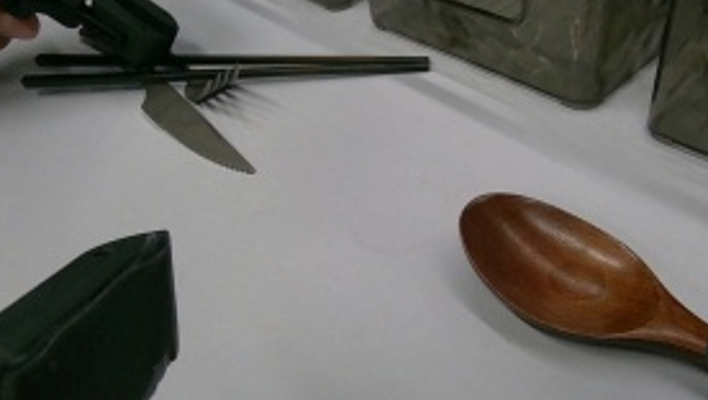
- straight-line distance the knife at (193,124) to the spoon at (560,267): 19.6 centimeters
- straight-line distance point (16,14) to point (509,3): 25.2 centimeters
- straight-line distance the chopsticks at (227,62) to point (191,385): 19.8 centimeters
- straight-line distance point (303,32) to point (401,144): 13.3 centimeters
